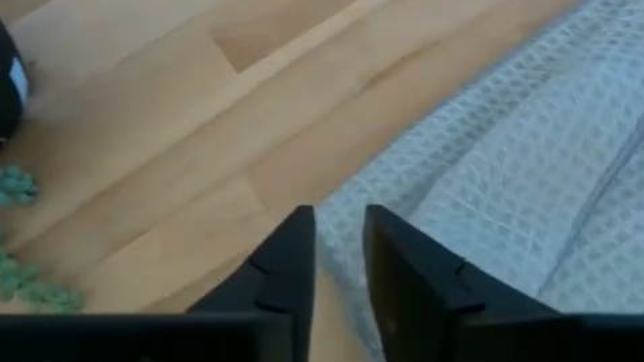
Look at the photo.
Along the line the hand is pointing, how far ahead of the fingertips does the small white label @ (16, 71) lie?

4.8 in

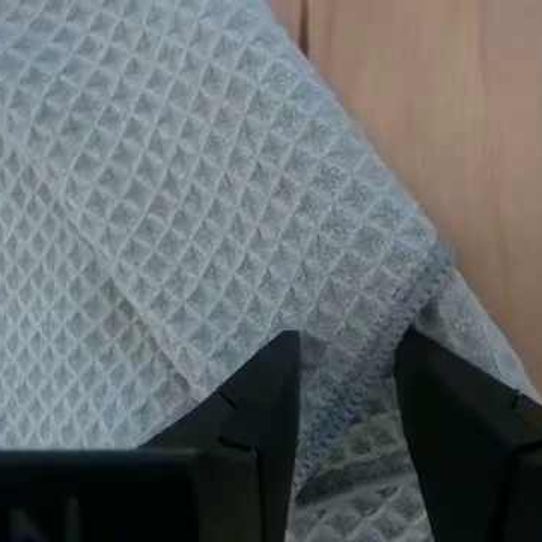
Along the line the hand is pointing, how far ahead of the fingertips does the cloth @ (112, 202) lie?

1.1 in

